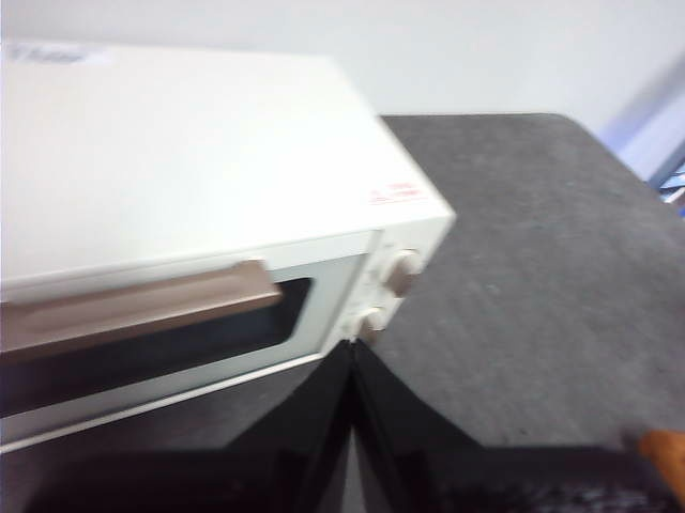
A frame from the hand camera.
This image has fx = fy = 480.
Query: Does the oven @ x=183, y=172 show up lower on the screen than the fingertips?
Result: No.
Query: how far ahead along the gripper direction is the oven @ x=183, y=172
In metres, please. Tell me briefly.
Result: 0.186 m ahead.
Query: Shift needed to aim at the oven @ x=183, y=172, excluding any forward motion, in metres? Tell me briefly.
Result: 0.101 m to the left and 0.016 m up.
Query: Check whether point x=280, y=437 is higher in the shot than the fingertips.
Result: No.
